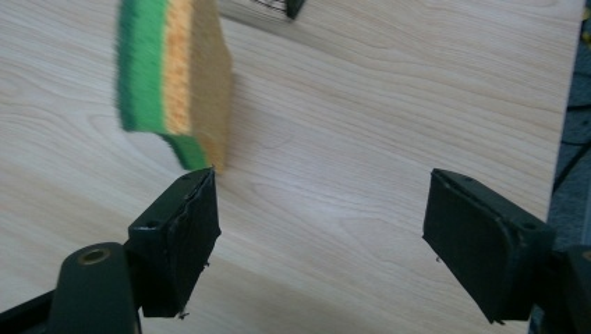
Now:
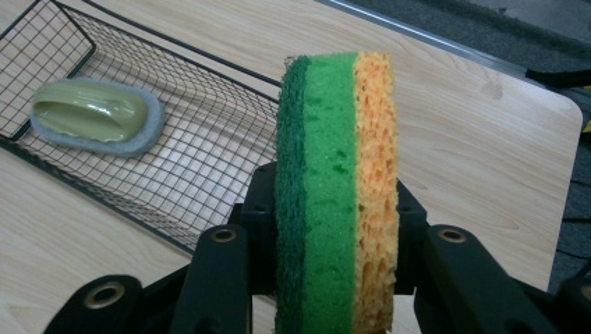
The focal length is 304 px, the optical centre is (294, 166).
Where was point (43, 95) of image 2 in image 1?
out of view
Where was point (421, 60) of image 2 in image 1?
out of view
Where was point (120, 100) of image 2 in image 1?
out of view
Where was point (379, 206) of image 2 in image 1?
moved
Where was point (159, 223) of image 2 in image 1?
out of view
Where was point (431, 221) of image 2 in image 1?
out of view
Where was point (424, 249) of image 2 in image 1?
on the gripper
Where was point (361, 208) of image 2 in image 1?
moved
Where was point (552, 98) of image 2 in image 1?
out of view
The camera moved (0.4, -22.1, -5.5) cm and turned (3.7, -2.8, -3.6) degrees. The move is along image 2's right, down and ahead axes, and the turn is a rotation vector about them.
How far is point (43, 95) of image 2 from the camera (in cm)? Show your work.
In image 1: out of view, so can't triangulate
Estimated depth: about 29.1 cm
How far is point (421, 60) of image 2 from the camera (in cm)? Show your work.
In image 1: out of view, so can't triangulate
Estimated depth: about 37.3 cm
